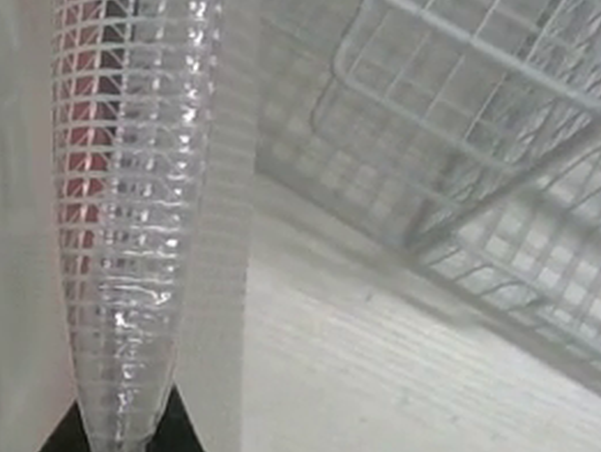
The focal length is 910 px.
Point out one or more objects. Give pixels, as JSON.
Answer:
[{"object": "rack", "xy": [576, 61]}]

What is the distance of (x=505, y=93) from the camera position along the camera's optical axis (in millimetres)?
430

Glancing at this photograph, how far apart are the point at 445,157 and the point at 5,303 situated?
20.8 cm

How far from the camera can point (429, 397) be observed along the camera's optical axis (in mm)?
402

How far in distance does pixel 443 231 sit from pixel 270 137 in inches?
3.81

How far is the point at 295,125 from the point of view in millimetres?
421

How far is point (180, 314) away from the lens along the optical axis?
0.366 feet

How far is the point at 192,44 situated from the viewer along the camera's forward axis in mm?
112

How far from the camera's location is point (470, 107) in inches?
16.82

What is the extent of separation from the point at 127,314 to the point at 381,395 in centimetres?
30.4

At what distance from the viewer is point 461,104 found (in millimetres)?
427

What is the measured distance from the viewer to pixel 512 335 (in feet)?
1.346

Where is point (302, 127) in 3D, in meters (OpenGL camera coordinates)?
(0.000, 0.044, -0.421)

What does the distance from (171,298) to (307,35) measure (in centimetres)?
33.3

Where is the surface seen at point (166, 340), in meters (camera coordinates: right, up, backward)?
(-0.016, -0.014, -0.110)
